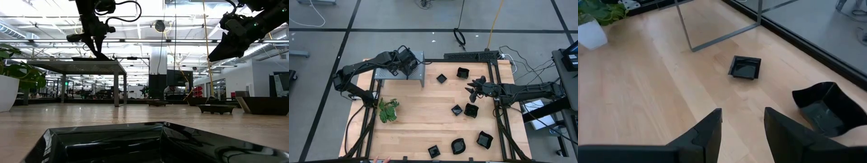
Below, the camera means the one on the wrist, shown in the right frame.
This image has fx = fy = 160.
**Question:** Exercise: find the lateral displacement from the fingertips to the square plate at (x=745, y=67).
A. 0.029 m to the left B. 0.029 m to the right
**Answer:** B.

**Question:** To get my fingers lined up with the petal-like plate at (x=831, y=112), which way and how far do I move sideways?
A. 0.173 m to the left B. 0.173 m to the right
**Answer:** B.

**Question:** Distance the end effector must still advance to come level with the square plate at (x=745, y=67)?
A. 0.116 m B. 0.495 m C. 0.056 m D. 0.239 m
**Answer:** D.

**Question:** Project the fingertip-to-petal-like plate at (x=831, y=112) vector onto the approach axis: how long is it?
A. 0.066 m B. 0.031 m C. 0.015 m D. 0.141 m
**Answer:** D.

